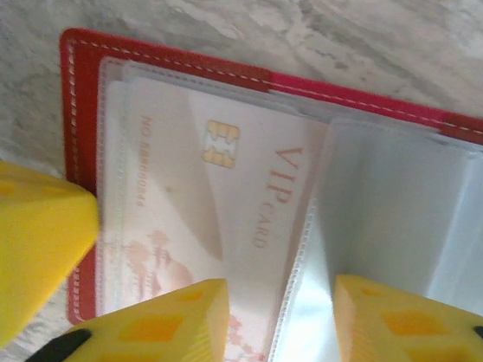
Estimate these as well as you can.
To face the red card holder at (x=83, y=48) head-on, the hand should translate 5.6 centimeters left and 6.1 centimeters up.
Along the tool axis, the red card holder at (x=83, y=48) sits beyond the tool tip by 3.0 centimeters.
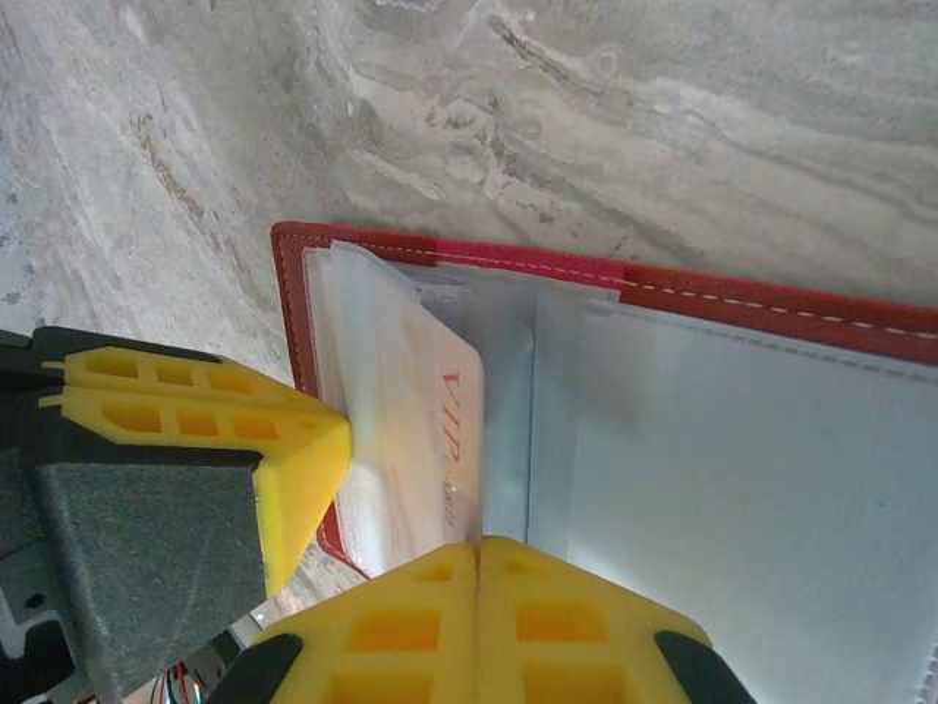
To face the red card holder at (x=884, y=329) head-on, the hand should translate 4.6 centimeters right and 4.7 centimeters up.
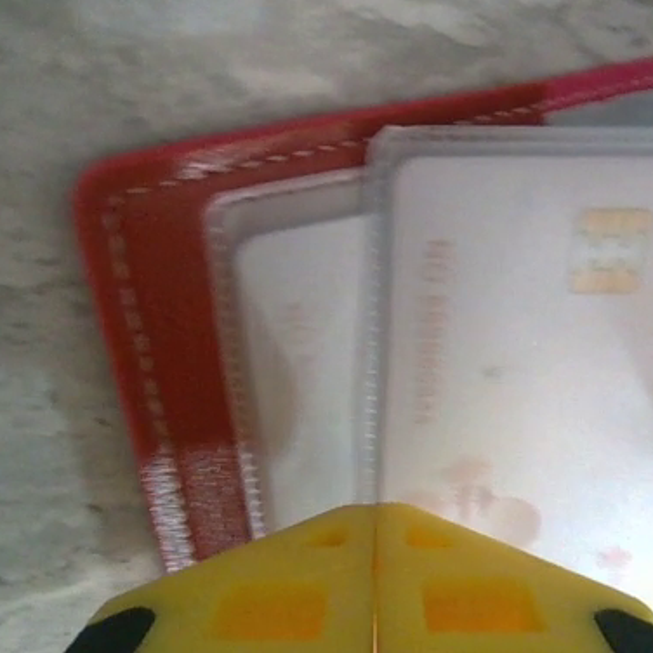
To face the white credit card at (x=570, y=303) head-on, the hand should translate 2.3 centimeters right and 3.5 centimeters up.
